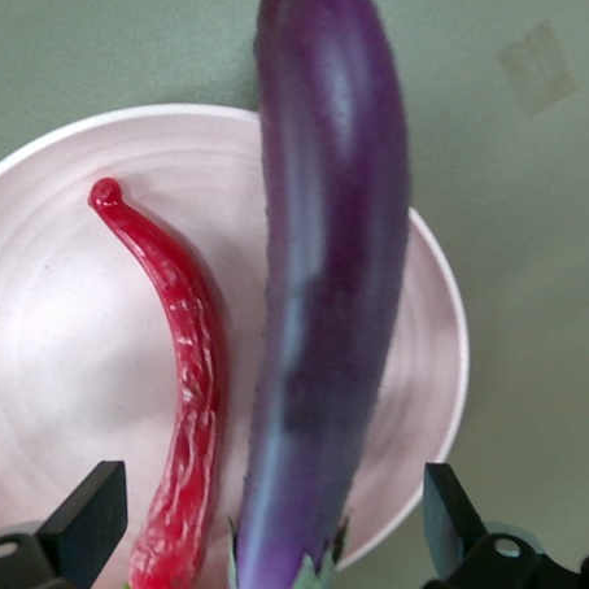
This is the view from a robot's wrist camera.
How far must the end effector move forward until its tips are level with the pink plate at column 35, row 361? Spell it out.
Three centimetres
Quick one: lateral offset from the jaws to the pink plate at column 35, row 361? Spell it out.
Left by nine centimetres
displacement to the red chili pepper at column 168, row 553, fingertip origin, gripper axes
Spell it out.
Left by four centimetres, down by four centimetres and forward by one centimetre
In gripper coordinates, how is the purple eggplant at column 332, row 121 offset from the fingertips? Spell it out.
Right by two centimetres, up by eleven centimetres and back by three centimetres
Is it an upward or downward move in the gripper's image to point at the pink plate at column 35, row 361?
Up
